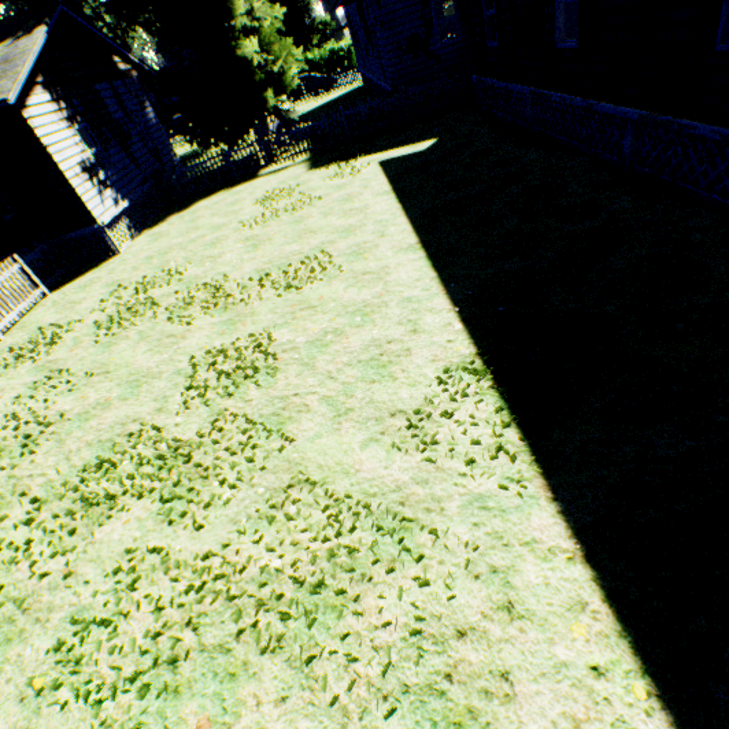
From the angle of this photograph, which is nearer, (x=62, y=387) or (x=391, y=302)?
(x=391, y=302)

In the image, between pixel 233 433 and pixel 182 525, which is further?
pixel 233 433

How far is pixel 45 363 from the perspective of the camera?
9644mm

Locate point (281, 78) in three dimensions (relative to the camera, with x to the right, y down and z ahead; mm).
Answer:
(-3592, -12593, 20323)

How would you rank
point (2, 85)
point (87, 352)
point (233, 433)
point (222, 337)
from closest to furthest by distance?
1. point (233, 433)
2. point (222, 337)
3. point (87, 352)
4. point (2, 85)

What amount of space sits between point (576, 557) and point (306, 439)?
10.3 ft

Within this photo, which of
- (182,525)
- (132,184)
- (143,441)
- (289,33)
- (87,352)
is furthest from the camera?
(289,33)

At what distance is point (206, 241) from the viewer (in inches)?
528

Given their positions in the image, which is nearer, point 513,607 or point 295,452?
point 513,607

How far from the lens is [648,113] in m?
7.40

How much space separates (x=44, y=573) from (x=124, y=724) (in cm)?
222

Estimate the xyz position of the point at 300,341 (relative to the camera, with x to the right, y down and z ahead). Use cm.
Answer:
(-100, -35, 713)

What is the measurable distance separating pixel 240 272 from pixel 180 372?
3.74 meters

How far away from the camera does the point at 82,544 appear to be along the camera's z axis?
16.6ft

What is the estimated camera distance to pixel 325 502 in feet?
14.5

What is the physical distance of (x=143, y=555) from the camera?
4641 millimetres

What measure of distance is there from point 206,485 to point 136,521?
2.80 feet

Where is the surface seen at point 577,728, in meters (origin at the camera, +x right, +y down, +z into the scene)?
(1.29, 2.20, 2.47)

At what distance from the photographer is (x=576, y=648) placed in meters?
2.78

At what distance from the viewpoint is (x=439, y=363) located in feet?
18.4

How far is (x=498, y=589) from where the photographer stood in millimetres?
3236

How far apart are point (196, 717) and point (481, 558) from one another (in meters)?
2.46

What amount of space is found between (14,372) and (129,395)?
429 cm
